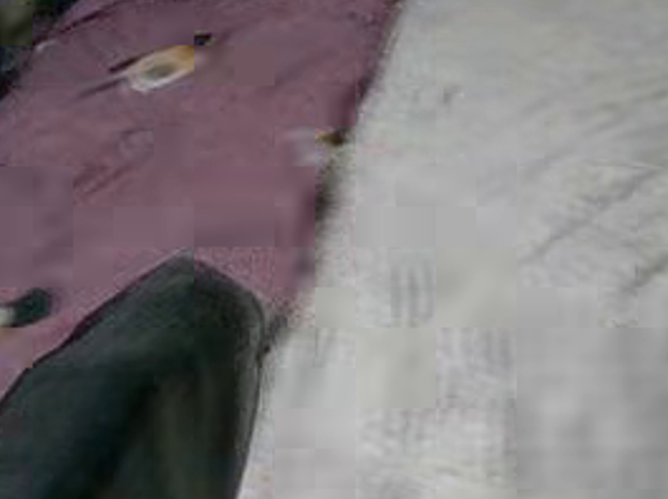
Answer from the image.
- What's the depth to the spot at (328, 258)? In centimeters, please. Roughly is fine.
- 87 centimetres
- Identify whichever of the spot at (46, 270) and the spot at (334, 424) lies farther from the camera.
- the spot at (46, 270)
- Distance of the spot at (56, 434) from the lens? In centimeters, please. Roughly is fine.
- 7 centimetres
